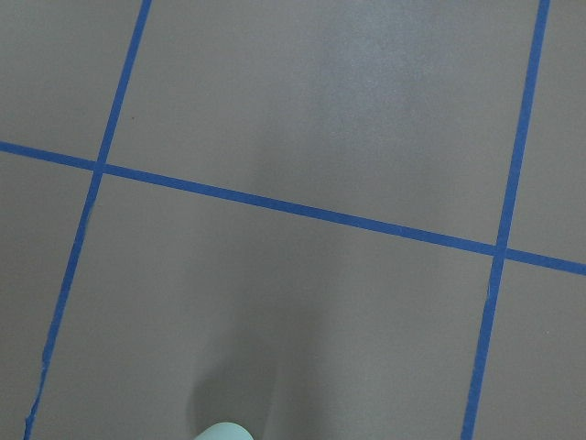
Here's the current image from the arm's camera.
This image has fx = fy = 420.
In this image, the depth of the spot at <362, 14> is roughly 43.6 cm.
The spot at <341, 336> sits 40.2 cm from the camera.
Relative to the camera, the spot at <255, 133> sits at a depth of 43.1 cm.
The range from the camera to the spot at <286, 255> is 41.5 cm.
